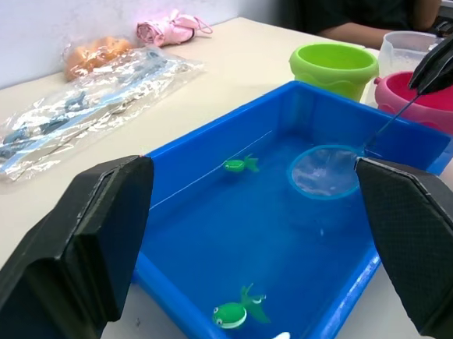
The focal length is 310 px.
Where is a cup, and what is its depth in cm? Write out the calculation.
Location: (343, 61)
Edges: (294, 51), (370, 78)
Size in the image = √((370 − 294)² + (78 − 51)²) = 81 px
Real size ≈ 10.7 cm
Depth = focal length × real size / size in the image = 310 × 10.7 / 81 = 41.0 cm
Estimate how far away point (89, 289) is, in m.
0.062
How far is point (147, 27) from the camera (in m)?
0.619
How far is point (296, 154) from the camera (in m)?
0.361
